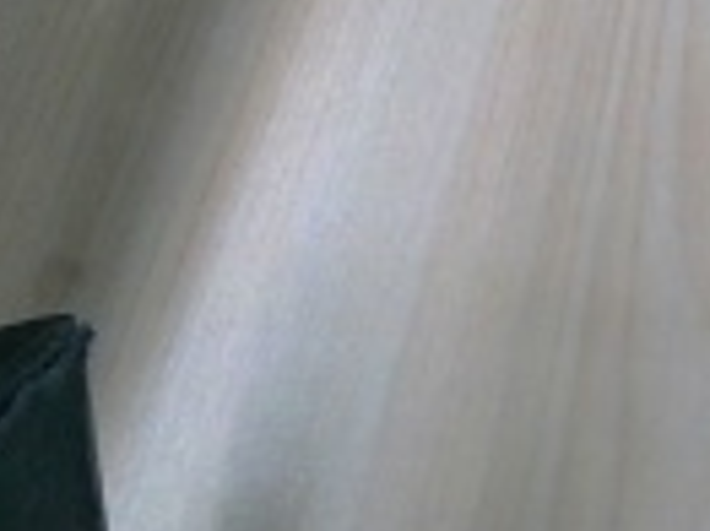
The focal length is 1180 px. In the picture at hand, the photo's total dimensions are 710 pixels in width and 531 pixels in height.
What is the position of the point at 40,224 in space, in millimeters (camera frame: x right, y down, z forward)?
(-38, -5, 151)

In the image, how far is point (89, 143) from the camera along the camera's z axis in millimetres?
154

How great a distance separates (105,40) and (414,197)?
4.5 cm

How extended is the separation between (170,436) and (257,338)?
0.015 meters

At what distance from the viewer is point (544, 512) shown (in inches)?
5.57

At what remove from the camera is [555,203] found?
0.153 meters

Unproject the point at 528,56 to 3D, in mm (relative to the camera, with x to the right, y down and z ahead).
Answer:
(24, -28, 160)

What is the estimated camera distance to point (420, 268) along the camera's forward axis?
0.150 m

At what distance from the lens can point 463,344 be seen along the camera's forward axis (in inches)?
5.81

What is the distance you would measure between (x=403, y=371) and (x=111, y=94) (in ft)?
0.169

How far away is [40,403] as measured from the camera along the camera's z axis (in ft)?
0.278

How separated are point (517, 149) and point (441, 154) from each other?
0.010 metres

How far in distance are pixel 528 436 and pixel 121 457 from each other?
0.049 meters

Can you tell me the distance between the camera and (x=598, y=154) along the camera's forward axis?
0.156 metres

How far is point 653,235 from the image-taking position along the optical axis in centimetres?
15.2

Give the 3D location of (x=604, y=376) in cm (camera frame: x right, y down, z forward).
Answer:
(3.2, 1.4, 14.7)

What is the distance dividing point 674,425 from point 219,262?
61 millimetres

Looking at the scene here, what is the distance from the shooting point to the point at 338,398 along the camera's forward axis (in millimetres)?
145
